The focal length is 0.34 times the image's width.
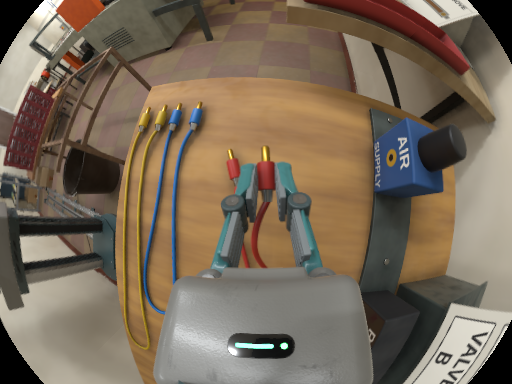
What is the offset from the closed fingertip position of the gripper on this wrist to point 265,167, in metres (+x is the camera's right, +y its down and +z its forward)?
(0.000, -0.015, 0.006)

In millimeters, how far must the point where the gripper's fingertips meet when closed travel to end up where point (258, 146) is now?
103

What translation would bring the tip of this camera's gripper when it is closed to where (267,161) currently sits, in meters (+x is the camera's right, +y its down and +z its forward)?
(0.001, -0.020, 0.007)

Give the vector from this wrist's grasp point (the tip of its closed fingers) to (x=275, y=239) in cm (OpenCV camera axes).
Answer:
(1.6, 6.5, 7.2)

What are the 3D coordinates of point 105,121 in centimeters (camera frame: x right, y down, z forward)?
(-153.5, -71.9, 117.6)

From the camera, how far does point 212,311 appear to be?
4.4cm

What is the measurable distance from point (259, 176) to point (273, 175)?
0.012 metres

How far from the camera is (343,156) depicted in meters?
0.211

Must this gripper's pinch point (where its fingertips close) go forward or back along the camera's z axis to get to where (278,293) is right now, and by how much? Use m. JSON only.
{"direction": "back", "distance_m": 0.088}

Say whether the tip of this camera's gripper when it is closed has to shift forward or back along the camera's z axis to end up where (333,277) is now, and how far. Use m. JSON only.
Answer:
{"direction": "back", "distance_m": 0.085}

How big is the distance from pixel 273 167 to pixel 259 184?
0.019 meters

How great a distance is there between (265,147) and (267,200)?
0.153ft

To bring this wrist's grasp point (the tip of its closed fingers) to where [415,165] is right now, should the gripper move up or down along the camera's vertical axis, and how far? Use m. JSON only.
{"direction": "up", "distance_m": 0.020}

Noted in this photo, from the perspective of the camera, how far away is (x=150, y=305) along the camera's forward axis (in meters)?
0.212

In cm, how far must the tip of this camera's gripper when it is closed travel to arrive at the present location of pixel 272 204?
8.1

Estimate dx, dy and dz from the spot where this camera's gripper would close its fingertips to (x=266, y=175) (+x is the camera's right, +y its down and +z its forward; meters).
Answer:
(0.000, -0.008, 0.005)

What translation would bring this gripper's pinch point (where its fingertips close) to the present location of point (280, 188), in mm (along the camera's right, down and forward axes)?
(8, 3, -24)

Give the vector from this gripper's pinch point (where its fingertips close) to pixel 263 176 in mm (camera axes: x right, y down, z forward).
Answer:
(-2, -7, 6)

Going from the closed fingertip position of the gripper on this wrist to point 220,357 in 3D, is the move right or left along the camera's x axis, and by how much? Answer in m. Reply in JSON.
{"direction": "left", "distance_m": 0.018}

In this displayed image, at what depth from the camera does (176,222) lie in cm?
22.2
